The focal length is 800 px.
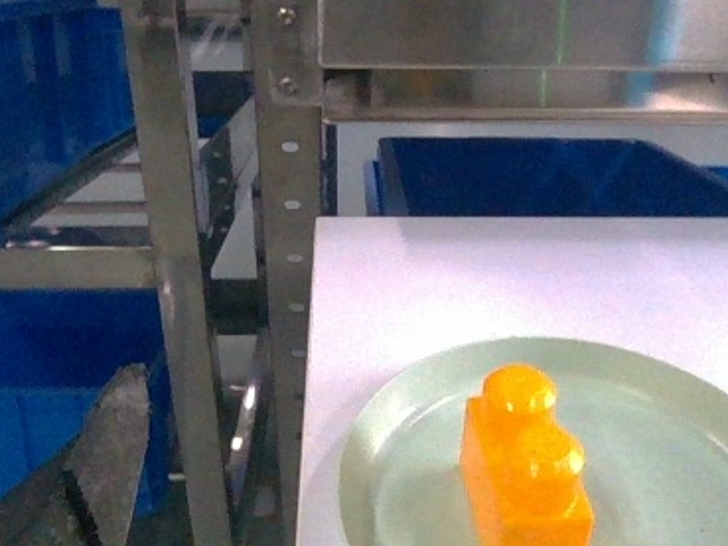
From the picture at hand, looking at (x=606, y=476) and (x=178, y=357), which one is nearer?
(x=606, y=476)

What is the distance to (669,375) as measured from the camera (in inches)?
13.68

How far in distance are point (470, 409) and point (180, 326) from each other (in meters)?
0.41

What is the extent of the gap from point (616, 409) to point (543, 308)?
0.305 feet

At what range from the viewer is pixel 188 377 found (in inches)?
26.98

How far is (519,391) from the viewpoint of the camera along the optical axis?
274mm

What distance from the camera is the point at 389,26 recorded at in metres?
0.42

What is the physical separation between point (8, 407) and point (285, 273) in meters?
0.40

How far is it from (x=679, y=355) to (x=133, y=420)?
349 millimetres

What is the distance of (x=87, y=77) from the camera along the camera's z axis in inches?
33.65

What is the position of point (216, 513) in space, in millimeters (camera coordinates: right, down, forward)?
(-145, 237, 781)

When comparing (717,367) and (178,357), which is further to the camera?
(178,357)

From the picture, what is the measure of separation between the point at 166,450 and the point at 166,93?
510 millimetres

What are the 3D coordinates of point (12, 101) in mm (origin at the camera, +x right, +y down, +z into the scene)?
(-292, -143, 663)

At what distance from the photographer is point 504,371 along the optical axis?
11.20 inches

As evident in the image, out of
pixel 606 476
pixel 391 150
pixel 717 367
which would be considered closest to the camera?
pixel 606 476

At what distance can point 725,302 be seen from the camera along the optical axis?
43.9 cm

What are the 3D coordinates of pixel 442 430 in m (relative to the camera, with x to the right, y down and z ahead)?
(0.034, 0.067, 0.337)

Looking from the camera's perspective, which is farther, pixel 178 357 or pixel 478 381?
pixel 178 357

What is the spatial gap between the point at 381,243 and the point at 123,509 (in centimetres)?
39.6

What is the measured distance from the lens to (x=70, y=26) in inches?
31.24

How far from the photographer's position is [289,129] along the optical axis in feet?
1.94

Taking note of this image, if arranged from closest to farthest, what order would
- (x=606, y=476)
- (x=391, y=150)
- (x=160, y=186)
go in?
(x=606, y=476) → (x=160, y=186) → (x=391, y=150)
